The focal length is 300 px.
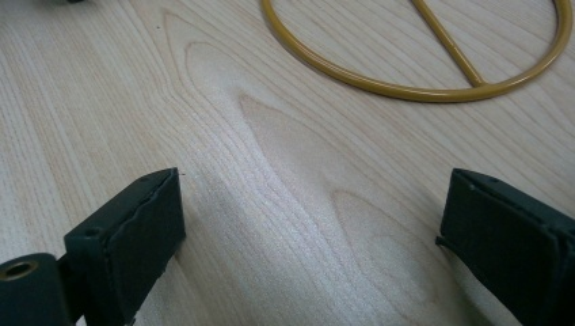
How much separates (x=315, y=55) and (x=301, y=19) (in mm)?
29

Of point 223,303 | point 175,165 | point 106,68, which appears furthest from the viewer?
point 106,68

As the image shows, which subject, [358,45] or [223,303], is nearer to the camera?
[223,303]

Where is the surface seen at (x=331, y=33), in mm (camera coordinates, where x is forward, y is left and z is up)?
(144, -22, 63)

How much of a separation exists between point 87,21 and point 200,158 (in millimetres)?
106

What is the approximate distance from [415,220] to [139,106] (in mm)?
116

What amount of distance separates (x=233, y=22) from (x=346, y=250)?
0.399 feet

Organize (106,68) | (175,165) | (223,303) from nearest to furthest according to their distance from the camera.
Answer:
(223,303) < (175,165) < (106,68)

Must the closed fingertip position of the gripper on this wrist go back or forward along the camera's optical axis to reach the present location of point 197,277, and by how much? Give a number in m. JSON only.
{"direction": "back", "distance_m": 0.021}

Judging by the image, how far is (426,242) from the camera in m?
0.096

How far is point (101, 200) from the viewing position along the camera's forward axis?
0.103 m

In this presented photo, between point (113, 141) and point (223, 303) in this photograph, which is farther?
point (113, 141)

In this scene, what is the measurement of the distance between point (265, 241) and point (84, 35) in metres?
0.136

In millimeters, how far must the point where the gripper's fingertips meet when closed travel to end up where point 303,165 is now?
7

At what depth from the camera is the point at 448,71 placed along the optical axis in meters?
0.132

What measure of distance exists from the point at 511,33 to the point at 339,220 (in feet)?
0.433

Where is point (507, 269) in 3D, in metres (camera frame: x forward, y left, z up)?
(0.065, -0.049, -0.024)

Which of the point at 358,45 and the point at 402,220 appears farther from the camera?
the point at 358,45

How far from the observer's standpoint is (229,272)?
0.301 feet

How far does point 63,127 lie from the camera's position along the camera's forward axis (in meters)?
0.118

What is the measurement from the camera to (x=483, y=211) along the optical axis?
70 mm

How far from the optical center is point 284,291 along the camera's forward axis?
0.089 metres

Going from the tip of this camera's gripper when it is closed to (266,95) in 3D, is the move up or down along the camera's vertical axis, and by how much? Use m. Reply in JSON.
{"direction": "up", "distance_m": 0.035}

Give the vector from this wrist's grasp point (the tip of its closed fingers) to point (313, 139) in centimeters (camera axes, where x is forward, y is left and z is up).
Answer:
(0.3, -0.2, 1.6)

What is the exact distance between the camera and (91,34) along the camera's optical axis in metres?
0.145

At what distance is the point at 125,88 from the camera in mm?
128

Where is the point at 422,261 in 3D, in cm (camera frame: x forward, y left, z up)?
(9.3, -4.3, -3.1)
